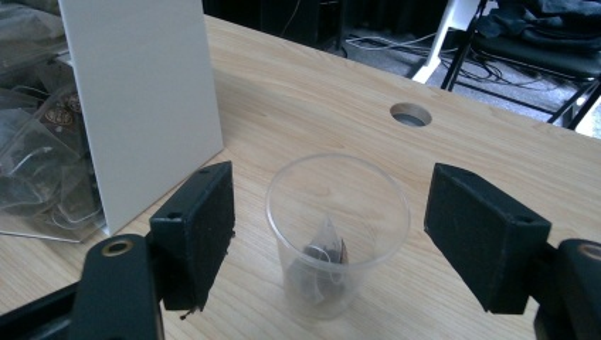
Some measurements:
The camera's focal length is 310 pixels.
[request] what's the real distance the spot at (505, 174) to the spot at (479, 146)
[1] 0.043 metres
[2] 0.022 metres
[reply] 1
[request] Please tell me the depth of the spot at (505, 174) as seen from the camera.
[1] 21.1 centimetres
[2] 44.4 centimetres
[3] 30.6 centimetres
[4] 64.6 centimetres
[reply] 3
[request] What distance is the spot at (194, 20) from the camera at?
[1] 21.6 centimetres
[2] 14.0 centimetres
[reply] 1
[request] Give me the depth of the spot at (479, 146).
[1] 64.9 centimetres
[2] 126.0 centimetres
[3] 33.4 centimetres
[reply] 3
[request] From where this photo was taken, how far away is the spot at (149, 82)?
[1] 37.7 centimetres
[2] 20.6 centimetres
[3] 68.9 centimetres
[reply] 2
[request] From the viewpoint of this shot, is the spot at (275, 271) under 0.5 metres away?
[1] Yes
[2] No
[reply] 1
